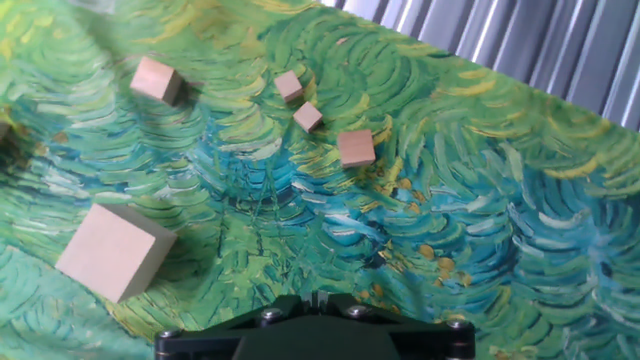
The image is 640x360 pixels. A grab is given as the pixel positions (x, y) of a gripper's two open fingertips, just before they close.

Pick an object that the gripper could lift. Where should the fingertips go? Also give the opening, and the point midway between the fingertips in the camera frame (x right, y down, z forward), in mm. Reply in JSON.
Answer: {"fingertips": [[292, 134], [324, 104]], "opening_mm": 42, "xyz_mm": [-14, -54, 431]}

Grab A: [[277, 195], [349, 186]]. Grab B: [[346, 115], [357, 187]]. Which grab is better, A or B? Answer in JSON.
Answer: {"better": "B", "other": "misses"}

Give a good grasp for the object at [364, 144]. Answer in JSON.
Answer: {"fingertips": [[327, 154], [381, 146]]}

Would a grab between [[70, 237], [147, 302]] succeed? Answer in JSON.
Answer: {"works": true}

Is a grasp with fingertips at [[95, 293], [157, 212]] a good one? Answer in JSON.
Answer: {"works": true}

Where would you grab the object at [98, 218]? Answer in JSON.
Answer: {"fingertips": [[99, 299], [146, 203]]}

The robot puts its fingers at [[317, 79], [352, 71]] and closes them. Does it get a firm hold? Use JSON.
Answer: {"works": false, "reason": "misses"}

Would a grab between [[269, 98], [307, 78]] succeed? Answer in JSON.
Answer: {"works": true}

